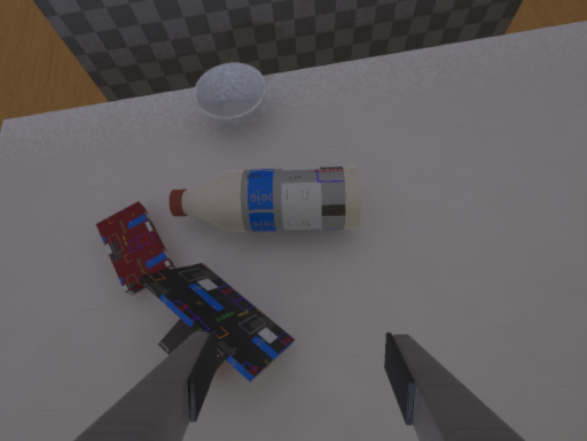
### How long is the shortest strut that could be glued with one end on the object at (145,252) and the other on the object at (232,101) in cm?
Roughly 13.1 centimeters

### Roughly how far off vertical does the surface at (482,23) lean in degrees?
Roughly 0 deg

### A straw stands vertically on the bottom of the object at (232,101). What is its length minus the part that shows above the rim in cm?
Roughly 3.9 centimeters

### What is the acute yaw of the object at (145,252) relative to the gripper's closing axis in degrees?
Roughly 57 deg

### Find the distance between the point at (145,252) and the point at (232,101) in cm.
Roughly 23.4 centimeters

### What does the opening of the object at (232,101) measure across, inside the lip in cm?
Roughly 8.5 centimeters

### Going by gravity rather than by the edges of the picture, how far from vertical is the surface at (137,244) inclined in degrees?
Roughly 90 deg

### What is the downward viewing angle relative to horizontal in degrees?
Roughly 66 deg

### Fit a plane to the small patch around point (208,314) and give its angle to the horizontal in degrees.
Roughly 60 deg

